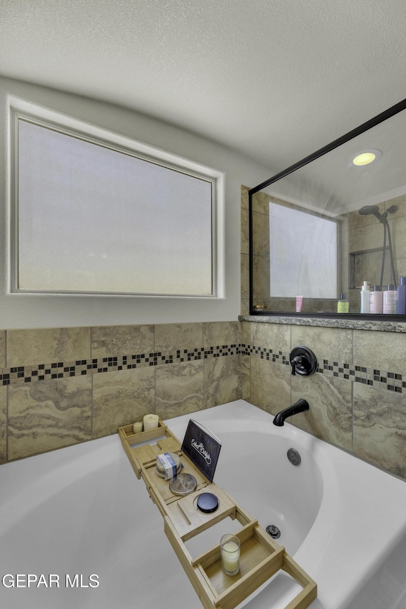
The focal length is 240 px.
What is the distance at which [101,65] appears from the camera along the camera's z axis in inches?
44.8

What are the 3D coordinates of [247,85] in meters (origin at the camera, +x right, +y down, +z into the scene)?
(0.23, -1.13, 1.26)

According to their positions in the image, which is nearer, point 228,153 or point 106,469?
point 106,469

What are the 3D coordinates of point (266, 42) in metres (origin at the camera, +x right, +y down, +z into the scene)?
(0.27, -1.13, 1.05)

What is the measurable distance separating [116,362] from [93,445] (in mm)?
423

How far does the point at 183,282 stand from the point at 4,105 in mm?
1245

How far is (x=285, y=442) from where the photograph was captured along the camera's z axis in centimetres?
136

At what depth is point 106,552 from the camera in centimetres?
103

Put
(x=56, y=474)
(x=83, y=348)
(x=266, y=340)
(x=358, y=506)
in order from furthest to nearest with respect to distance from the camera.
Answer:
1. (x=266, y=340)
2. (x=83, y=348)
3. (x=56, y=474)
4. (x=358, y=506)

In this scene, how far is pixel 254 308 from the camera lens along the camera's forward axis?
1839 mm

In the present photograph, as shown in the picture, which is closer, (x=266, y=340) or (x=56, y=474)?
(x=56, y=474)

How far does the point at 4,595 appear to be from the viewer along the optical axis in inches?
27.9

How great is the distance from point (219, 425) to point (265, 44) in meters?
1.92

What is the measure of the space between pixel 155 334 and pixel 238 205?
115 cm

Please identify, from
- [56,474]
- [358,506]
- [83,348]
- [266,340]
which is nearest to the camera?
[358,506]

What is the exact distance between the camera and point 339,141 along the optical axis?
1.30 metres

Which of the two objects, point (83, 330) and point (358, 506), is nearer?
point (358, 506)

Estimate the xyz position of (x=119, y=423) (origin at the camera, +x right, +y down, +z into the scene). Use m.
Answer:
(-0.47, 0.67, 1.37)

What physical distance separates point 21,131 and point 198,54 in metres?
0.95

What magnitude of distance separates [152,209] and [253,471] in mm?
1690

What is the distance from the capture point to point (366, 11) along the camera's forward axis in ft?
3.08

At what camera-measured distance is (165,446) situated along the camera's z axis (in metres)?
1.22

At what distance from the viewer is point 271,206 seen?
1792 mm
